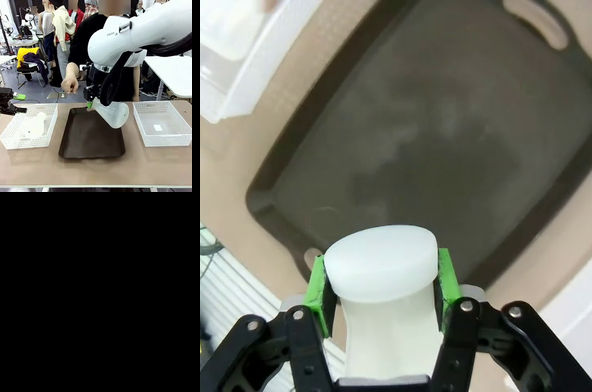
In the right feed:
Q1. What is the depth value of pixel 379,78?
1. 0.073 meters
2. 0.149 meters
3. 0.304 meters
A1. 3

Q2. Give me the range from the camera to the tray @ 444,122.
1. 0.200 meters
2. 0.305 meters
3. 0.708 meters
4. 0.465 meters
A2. 2

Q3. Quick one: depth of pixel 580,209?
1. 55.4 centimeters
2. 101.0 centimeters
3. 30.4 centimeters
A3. 3

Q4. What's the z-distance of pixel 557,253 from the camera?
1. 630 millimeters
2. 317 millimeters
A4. 2

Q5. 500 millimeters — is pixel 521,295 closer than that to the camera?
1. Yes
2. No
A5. 1

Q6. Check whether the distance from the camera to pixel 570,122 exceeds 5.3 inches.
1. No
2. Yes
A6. 2

